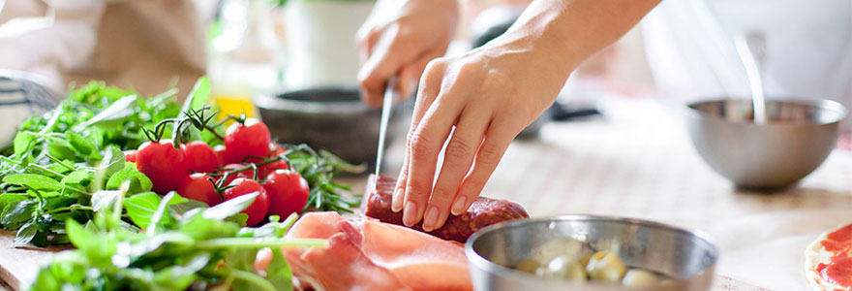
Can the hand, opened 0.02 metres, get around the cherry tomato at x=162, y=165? No.
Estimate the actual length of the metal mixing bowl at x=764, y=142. It's about 0.146 metres long.
